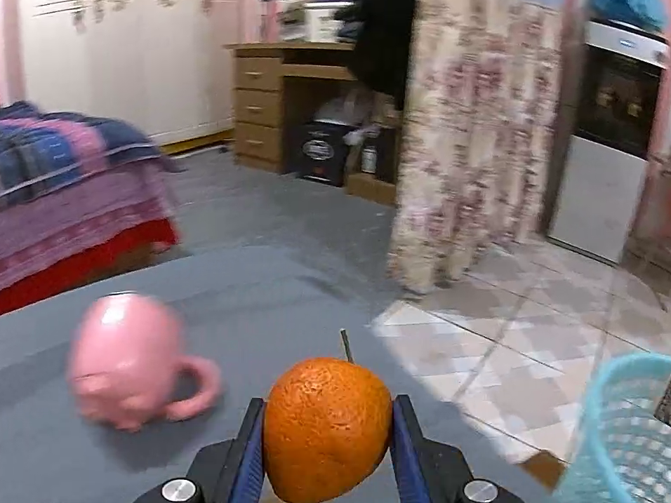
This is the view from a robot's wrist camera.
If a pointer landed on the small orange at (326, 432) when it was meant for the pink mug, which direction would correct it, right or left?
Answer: left
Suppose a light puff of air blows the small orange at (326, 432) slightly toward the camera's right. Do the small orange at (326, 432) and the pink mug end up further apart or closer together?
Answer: further apart
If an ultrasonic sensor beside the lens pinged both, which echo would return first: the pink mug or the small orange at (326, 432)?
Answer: the small orange
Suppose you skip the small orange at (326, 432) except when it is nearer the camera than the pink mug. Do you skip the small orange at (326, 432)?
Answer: no
